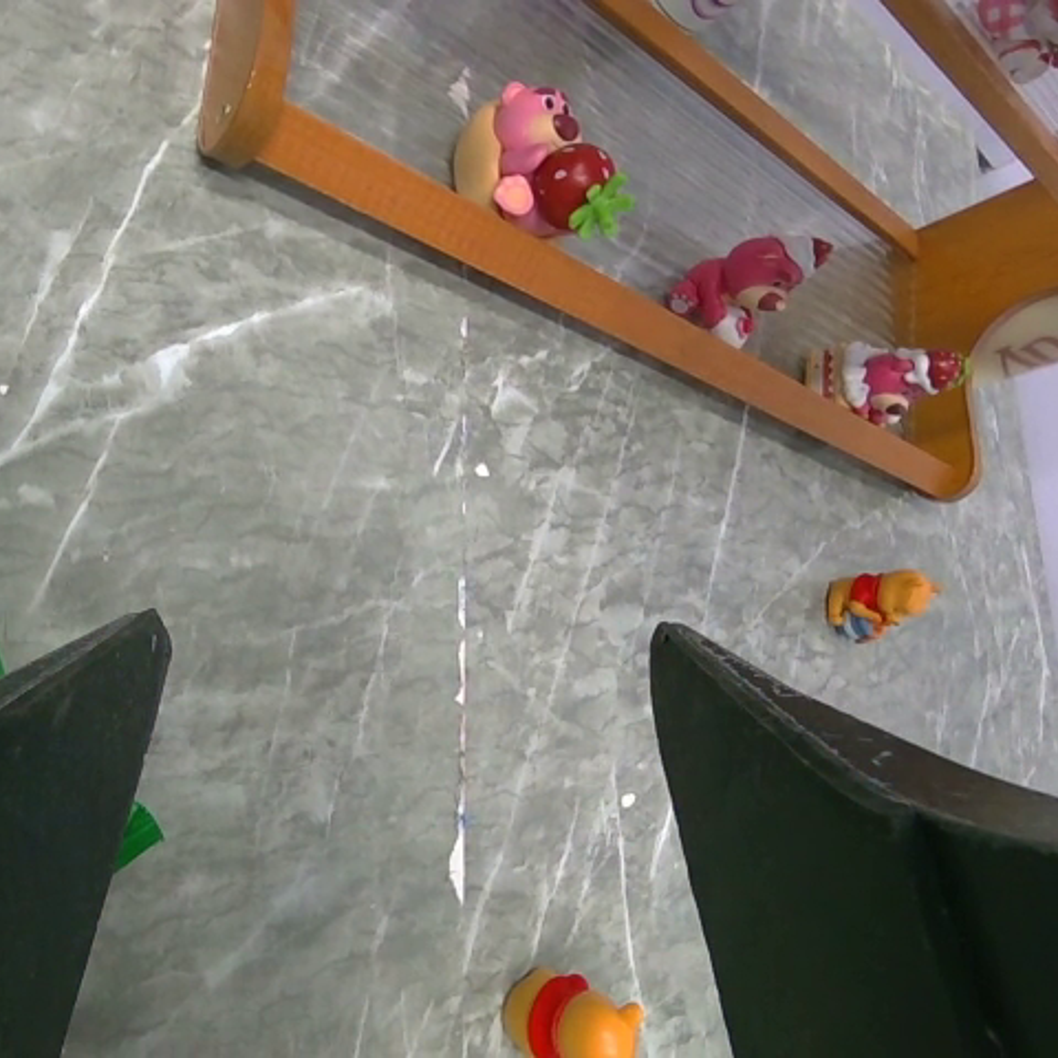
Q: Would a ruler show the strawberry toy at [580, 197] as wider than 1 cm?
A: yes
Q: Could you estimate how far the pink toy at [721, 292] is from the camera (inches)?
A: I'd estimate 16 in.
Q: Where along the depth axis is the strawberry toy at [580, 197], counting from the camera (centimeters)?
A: About 31 cm from the camera.
